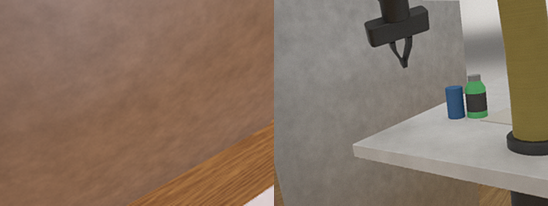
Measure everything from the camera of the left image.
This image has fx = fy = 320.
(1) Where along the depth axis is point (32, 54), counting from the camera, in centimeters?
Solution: Around 50.1 cm.
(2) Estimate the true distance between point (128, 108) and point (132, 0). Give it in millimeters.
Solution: Around 267 mm.
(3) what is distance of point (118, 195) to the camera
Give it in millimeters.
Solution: Around 1092 mm.
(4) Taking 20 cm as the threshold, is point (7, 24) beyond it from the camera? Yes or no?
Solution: Yes.
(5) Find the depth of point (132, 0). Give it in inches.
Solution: Around 20.5 in.
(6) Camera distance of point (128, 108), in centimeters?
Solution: Around 72.9 cm.
